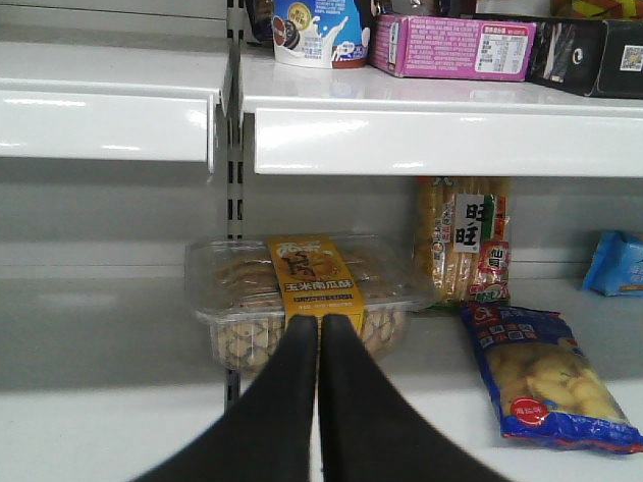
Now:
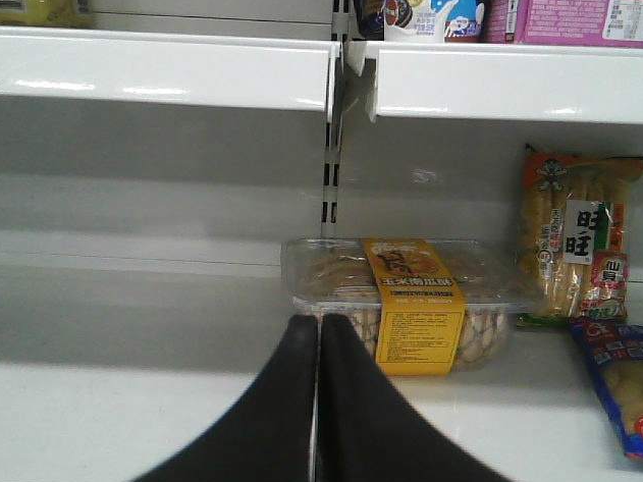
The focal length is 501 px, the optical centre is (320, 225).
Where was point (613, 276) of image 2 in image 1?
[497, 263]
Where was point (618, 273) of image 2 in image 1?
[501, 260]
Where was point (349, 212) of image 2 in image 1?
[255, 209]
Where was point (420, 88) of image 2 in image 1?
[297, 145]
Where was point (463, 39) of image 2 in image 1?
[349, 63]
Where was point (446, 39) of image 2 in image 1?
[334, 63]
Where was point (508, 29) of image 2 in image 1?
[391, 58]
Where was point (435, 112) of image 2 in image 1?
[313, 169]
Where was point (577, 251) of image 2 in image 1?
[466, 241]
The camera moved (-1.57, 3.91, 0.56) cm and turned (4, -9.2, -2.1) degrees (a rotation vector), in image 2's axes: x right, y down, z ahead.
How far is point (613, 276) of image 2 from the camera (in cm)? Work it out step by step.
Match in image 1: (497, 263)
Lens distortion: small
Corrected for the turn = (497, 263) rotated by (-4, 9.2, 2.1) degrees = (594, 311)
Parallax in y = 311 - 276 = 35 px
Pixels from centre = 311 - 225 = 86 px
Depth = (focal length * move down - pixels from centre * move ahead) / parallax = (501 * 3.91 - 86 * 0.56) / 35 = (1958.91 - 48.16) / 35 = 1910.75 / 35 = 54.6 cm
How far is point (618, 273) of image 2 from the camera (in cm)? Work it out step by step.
Match in image 1: (501, 260)
Lens distortion: small
Corrected for the turn = (501, 260) rotated by (-4, 9.2, 2.1) degrees = (598, 308)
Parallax in y = 308 - 273 = 35 px
Pixels from centre = 308 - 225 = 83 px
Depth = (focal length * move down - pixels from centre * move ahead) / parallax = (501 * 3.91 - 83 * 0.56) / 35 = (1958.91 - 46.48) / 35 = 1912.43 / 35 = 54.6 cm
